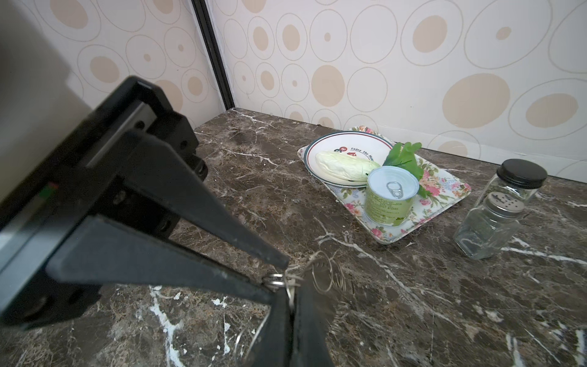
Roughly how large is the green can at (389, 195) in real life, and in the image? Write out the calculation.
Real size ≈ 9.2 cm
Opposite edges: (380, 224), (398, 167)
Apparent size = √((398 - 380)² + (224 - 167)²) = 60 px
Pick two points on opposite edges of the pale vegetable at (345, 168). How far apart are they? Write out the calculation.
Real size ≈ 4.6 cm
Opposite edges: (343, 179), (349, 155)
Apparent size = √((349 - 343)² + (179 - 155)²) = 25 px
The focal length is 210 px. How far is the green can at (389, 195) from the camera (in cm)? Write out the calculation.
Depth = focal length × real size / apparent size = 210 × 9.2 / 60 = 32.2 cm
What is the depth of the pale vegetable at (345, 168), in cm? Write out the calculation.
Depth = focal length × real size / apparent size = 210 × 4.6 / 25 = 38.6 cm
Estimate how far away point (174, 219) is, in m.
0.126
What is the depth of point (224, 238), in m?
0.089
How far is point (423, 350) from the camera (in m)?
0.225
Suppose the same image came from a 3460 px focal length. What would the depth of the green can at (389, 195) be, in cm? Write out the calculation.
Depth = focal length × real size / apparent size = 3460 × 9.2 / 60 = 530.5 cm
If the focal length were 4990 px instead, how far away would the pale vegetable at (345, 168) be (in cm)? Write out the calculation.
Depth = focal length × real size / apparent size = 4990 × 4.6 / 25 = 918.2 cm
